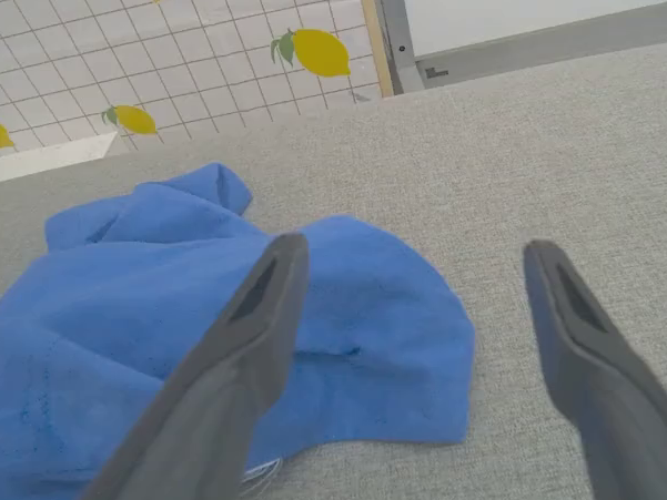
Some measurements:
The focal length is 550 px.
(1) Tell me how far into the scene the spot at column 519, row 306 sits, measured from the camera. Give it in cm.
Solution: 22.7 centimeters
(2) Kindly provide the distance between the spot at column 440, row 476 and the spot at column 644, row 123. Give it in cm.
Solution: 23.6 centimeters
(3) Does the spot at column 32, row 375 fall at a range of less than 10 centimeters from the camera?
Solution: No
